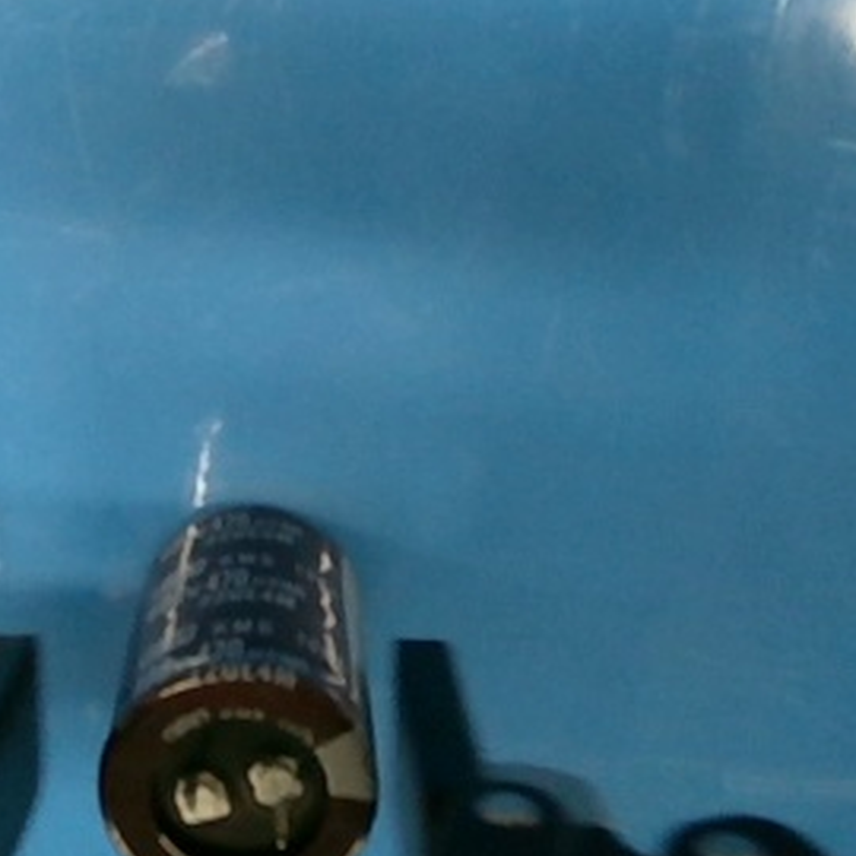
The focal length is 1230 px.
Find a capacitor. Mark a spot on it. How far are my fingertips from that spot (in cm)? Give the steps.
Where the fingertips would meet: pixel (212, 750), depth ≈ 16.4 cm
Capacitor: pixel (239, 771), depth ≈ 13.1 cm
Forward = object depth - fingertip depth = 13.1 - 16.4 = -3.3 cm
Right of the fingertips ≈ 0.5 cm
Down from the fingertips ≈ -1.1 cm
Straight-line distance = √(forward² + right² + down²) = √((-3.3)² + 0.5² + (-1.1)²) = 3.5 cm
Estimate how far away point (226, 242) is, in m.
0.158
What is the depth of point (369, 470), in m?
0.166
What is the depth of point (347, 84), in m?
0.153
